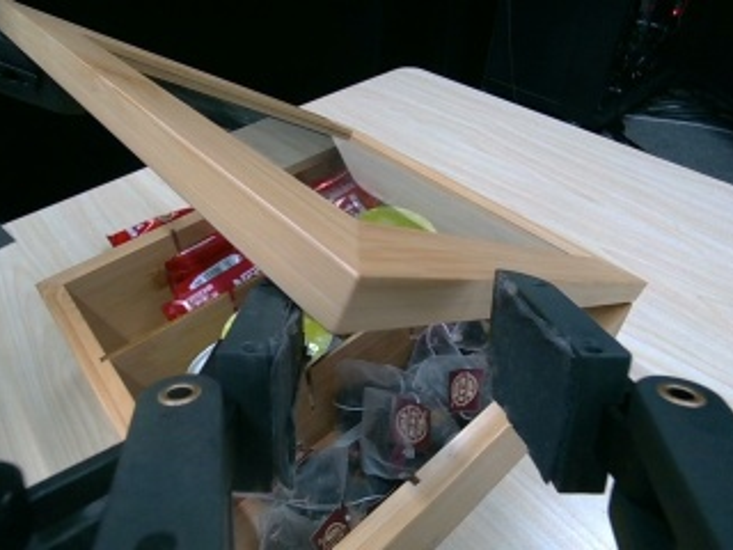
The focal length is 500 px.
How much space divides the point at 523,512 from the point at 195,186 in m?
0.24

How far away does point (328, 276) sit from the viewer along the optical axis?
0.08m

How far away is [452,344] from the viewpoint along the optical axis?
0.26 meters

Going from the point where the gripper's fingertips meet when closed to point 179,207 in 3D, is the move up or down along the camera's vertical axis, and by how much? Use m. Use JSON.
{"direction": "up", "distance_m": 0.068}

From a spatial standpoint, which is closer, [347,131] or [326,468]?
[326,468]

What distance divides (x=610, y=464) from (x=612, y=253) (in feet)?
1.22

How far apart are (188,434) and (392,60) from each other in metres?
1.84

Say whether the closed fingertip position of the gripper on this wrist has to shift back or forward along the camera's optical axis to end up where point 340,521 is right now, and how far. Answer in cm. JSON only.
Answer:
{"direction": "forward", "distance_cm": 10.5}

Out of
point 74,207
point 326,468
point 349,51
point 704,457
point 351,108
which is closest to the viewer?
point 704,457

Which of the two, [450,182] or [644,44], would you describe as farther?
[644,44]

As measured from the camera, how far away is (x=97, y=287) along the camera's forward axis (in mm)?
289

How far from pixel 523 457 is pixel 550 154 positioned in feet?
1.10

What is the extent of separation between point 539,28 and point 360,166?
1.53m

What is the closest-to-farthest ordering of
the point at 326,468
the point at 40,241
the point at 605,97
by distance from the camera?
the point at 326,468 < the point at 40,241 < the point at 605,97

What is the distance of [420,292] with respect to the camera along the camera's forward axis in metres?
0.09

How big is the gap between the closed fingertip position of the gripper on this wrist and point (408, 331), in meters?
0.17

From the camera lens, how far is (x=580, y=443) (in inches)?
2.79

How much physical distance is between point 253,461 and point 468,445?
0.483 ft

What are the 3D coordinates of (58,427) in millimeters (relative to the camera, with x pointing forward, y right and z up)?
(292, -185, -91)

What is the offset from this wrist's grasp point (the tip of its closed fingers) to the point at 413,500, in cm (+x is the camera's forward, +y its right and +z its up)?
(7.3, 1.1, -7.8)

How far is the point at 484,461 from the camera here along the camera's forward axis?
8.34 inches

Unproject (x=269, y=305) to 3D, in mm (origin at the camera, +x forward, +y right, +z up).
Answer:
(83, -16, -5)

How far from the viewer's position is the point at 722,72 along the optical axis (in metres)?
1.77

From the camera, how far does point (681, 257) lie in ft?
1.30

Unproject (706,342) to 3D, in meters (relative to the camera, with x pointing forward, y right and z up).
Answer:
(0.335, 0.226, -0.045)

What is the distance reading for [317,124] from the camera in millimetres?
346

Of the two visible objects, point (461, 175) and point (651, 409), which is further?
point (461, 175)
